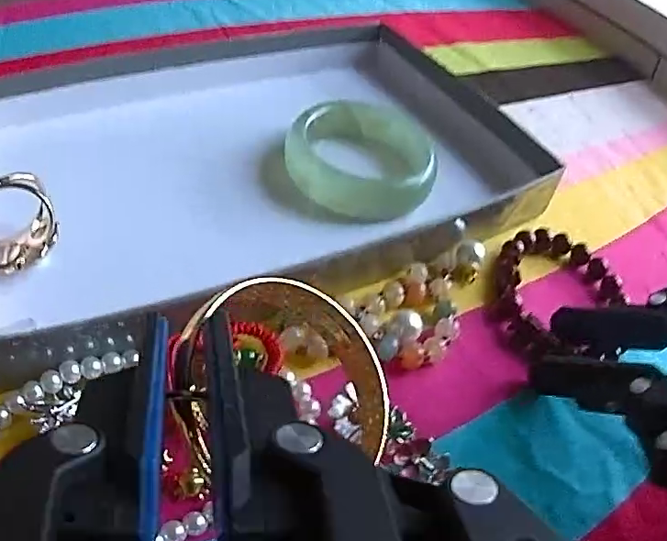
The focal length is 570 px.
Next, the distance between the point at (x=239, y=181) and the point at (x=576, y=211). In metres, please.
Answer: about 0.195 m
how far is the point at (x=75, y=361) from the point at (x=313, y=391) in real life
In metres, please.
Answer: about 0.083 m
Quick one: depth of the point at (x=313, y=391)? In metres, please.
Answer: about 0.200 m
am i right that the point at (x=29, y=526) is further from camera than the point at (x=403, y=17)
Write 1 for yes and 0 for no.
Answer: 0
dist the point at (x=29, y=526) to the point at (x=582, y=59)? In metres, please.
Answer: about 0.560 m
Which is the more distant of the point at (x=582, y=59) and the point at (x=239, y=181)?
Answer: the point at (x=582, y=59)
